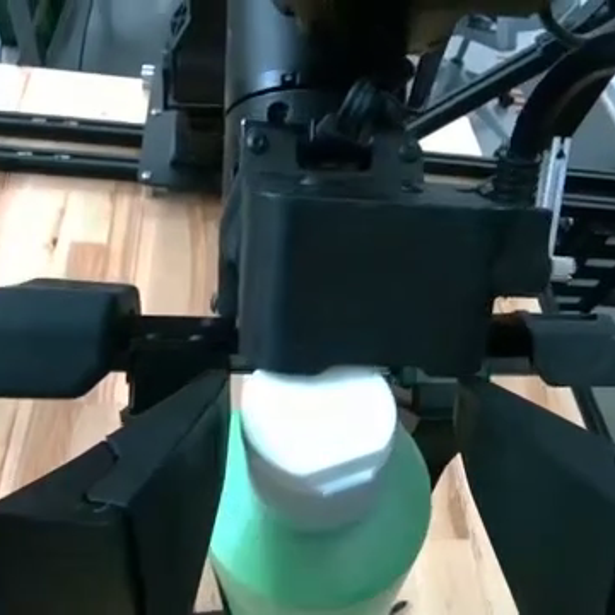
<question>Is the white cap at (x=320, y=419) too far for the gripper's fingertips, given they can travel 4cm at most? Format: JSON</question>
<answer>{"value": false}</answer>
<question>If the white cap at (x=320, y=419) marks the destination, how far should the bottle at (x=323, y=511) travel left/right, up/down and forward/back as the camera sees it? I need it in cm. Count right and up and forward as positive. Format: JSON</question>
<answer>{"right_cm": -0.1, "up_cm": 1.5, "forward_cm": 0.1}</answer>
